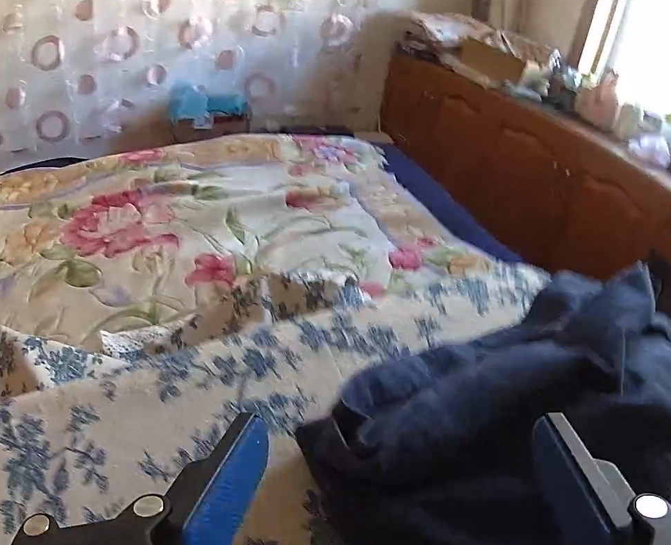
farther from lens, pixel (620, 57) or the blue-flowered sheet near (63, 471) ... pixel (620, 57)
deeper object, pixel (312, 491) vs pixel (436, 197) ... pixel (436, 197)
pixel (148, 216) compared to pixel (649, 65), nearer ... pixel (148, 216)
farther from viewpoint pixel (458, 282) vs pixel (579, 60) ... pixel (579, 60)
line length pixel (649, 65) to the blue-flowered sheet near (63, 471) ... 74.6 inches
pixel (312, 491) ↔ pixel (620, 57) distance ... 73.1 inches
